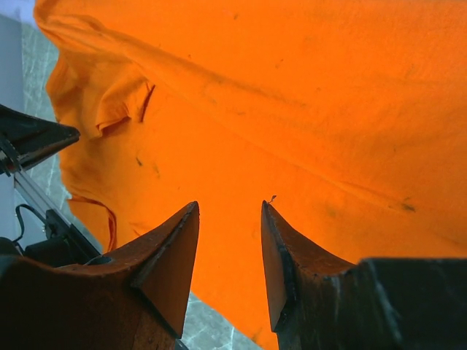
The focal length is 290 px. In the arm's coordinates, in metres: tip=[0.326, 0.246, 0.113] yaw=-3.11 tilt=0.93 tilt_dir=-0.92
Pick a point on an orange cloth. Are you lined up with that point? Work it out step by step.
Orange cloth: at (323, 105)
Going straight down, the gripper lands at: (309, 181)
Gap right in the image: about 0.011 m
Gap up in the image: about 0.058 m
Image right, in the arm's axes = (cos(yaw), sin(yaw)) = (cos(-3.11), sin(-3.11)) = (-1.000, -0.032)
Image up, in the arm's axes = (-sin(yaw), cos(yaw)) = (0.032, -1.000)
Move = gap right * image right + gap up * image up = 0.011 * (-1.000, -0.032) + 0.058 * (0.032, -1.000) = (-0.009, -0.058) m
Goal = tip + move = (0.326, 0.246) + (-0.009, -0.058) = (0.317, 0.188) m
Distance to move = sqrt((-0.009)^2 + (-0.058)^2) = 0.059 m
Lined up (within 0.02 m)? 0.059 >= 0.02, so no
